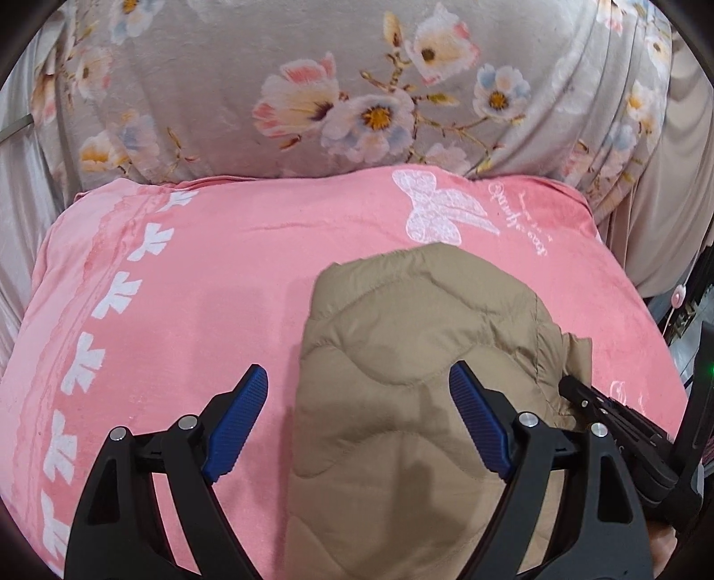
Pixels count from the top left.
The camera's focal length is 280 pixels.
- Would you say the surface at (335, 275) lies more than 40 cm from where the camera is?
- no
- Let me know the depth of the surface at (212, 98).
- 40.1 cm
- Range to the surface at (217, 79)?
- 36.8 cm
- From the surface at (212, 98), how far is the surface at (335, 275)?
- 49.8 cm
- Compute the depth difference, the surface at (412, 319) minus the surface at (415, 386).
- 3.0 cm
